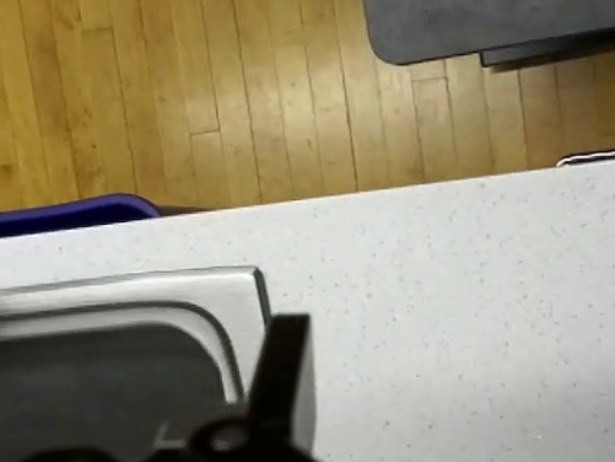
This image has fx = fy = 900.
<question>What's the camera's distance to point (357, 47) (centimeters)? Digits only.</question>
<answer>151</answer>
<question>What's the range from the camera to point (273, 252) (centimeters)? Digits only.</question>
<answer>66</answer>
<question>What's the straight distance from point (297, 213) over to point (242, 356) (centimeters)? Digits only.</question>
<answer>12</answer>
